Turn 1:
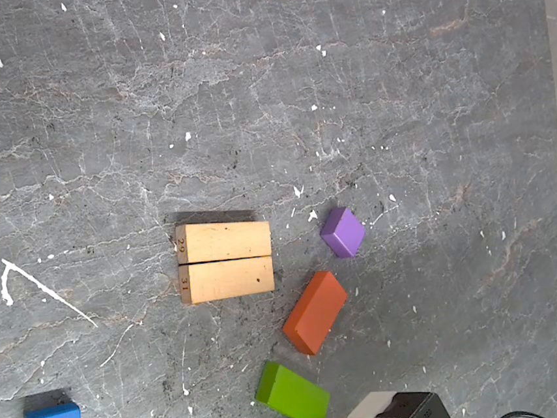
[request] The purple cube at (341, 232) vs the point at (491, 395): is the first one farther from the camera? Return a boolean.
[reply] False
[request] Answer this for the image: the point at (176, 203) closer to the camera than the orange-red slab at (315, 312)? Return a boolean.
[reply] True
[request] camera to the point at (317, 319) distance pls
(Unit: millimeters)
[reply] 368
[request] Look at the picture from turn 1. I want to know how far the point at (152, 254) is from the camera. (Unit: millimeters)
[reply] 288
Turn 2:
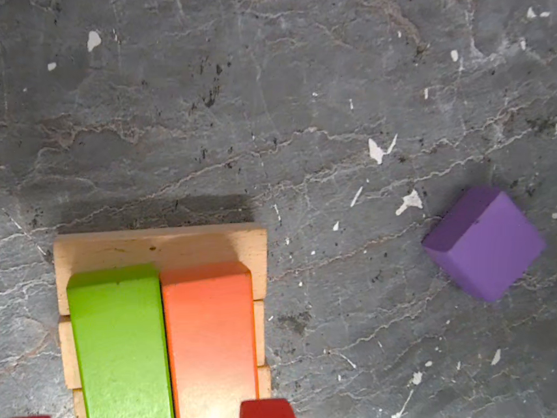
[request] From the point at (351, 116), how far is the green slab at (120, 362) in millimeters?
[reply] 119
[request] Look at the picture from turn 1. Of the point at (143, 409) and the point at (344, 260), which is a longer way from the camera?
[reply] point at (344, 260)
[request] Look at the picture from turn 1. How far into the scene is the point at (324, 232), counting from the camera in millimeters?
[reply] 400
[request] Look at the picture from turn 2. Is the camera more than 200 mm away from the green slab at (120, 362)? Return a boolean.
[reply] False
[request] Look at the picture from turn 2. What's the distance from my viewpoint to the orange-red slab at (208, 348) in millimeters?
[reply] 143
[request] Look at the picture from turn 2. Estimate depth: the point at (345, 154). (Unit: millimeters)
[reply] 182
